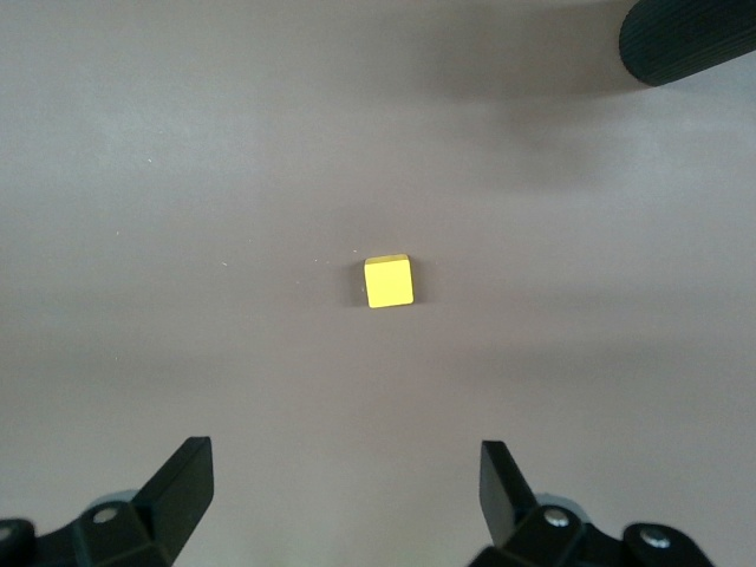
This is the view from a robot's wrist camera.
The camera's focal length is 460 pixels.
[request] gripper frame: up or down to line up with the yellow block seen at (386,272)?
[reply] up
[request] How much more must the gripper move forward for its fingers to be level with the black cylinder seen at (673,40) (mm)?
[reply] 253mm
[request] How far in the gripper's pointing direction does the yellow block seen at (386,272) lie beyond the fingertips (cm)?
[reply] 32.4cm
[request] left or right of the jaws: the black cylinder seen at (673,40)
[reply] right
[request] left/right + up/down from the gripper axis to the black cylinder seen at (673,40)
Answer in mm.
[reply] right by 265mm and up by 242mm
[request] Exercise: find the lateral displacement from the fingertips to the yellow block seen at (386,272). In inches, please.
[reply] right by 0.8in
